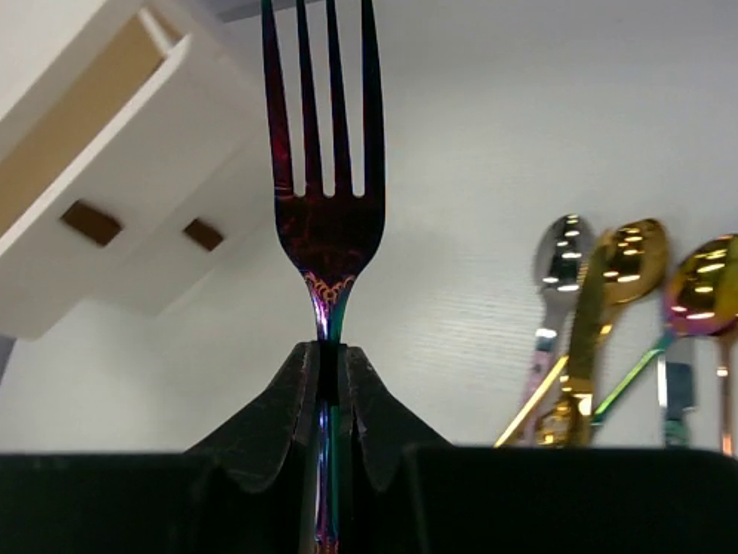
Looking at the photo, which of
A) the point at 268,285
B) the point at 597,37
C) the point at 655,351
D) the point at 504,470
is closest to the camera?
the point at 504,470

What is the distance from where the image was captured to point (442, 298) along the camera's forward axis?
0.46 meters

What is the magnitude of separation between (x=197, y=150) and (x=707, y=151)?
0.34 metres

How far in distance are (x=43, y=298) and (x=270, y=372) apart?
19.4 centimetres

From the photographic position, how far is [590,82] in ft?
1.52

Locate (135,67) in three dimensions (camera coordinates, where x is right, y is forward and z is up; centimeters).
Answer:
(-16.4, 39.8, 14.8)

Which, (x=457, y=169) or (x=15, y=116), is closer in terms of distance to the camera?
(x=15, y=116)

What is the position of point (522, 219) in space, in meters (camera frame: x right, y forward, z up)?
(0.115, 0.450, 0.043)

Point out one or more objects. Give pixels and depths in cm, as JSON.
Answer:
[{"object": "purple iridescent fork", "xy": [326, 205], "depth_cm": 13.9}]

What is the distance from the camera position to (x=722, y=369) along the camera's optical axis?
35.9cm

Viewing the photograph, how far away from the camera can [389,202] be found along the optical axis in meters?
0.51

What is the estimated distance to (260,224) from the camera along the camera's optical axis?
57.1 centimetres

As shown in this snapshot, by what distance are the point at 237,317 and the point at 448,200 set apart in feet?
0.73

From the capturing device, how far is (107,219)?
37.8 cm

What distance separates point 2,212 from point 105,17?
0.570ft

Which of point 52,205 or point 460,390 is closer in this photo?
point 52,205

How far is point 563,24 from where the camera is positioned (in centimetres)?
49.2

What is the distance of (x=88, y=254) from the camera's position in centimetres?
39.5
